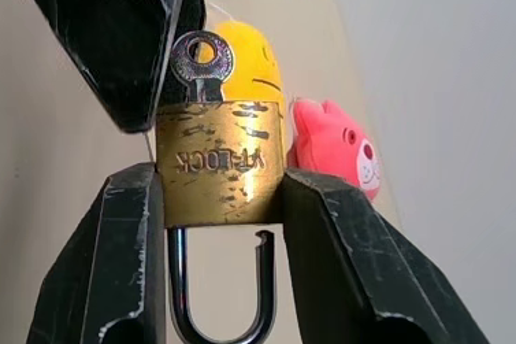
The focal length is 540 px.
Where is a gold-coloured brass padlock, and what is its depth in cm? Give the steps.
Pixel: (219, 150)
Endpoints: (158, 166), (284, 160)
Span in the image = √((284 - 158)² + (166 - 160)²) = 126 px
Actual span ≈ 2.5 cm
Distance = focal length × actual span / span in the image = 540 × 2.5 / 126 = 10.7 cm
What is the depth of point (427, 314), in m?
0.063
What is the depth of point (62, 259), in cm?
7.5
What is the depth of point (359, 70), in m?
0.570
